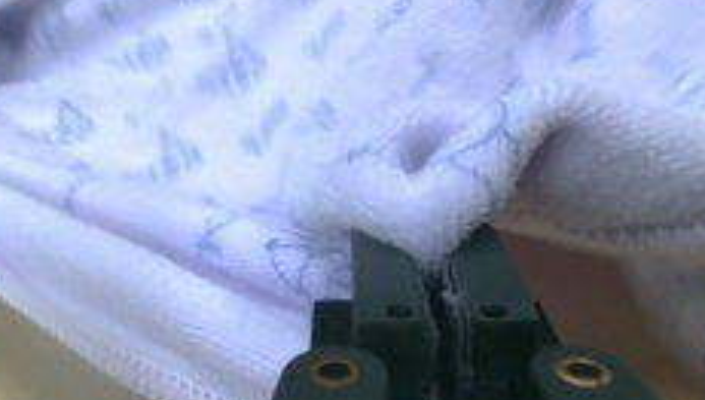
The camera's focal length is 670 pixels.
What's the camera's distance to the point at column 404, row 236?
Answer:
Approx. 0.099 m
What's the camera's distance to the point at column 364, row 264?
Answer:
Approx. 0.094 m
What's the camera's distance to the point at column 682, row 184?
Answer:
Approx. 0.113 m
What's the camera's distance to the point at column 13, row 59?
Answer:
Approx. 0.288 m
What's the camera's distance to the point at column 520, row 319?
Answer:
Approx. 0.079 m
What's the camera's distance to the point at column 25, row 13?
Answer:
Approx. 0.292 m
